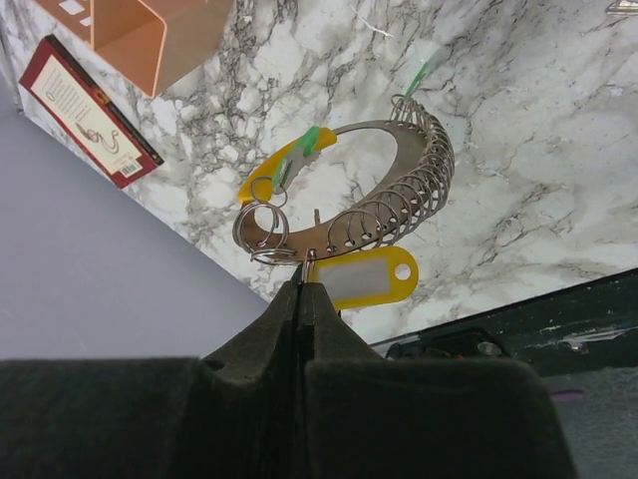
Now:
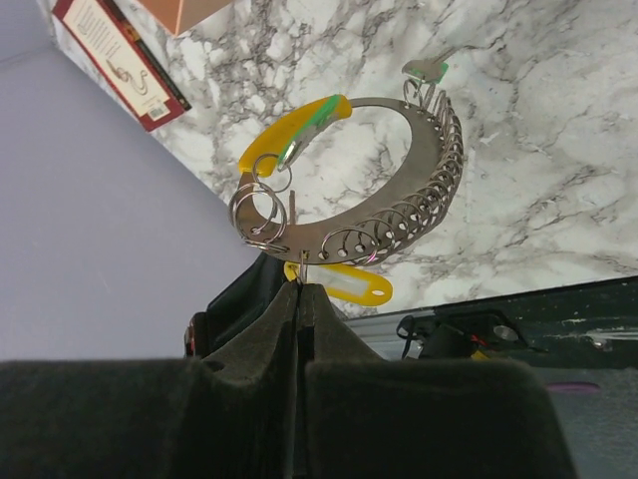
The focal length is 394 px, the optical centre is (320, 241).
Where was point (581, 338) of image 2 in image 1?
[559, 345]
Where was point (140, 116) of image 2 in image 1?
[111, 174]
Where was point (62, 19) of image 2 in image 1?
[29, 88]
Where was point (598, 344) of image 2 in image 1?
[576, 348]
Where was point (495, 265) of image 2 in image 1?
[471, 284]
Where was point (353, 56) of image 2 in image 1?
[319, 104]
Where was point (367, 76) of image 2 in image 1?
[334, 120]
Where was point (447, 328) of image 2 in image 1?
[433, 352]
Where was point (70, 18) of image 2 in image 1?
[38, 86]
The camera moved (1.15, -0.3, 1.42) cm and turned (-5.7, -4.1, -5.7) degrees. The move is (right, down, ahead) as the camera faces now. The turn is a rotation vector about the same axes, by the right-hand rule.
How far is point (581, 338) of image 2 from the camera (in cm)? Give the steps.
Same point in image 1: (559, 345)
Lens distortion: small
Without the rotation = (559, 345) rotated by (5.7, 4.1, 5.7) degrees = (583, 333)
Parallax in y = 333 − 338 = -5 px, too small to triangulate
Estimated depth ≈ 42.8 cm
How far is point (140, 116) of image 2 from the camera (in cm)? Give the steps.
Same point in image 1: (111, 174)
Lens distortion: small
Without the rotation = (111, 174) rotated by (5.7, 4.1, 5.7) degrees = (151, 117)
Parallax in x = 151 − 140 = 11 px
Pixels from centre = 151 − 320 = -169 px
Depth = (focal length × move right − pixels from centre × move ahead) / parallax = (394 × 1.15 − (-169) × 1.42) / 11 = (453.1 − (-239.98)) / 11 = 693.08 / 11 = 63.0 cm
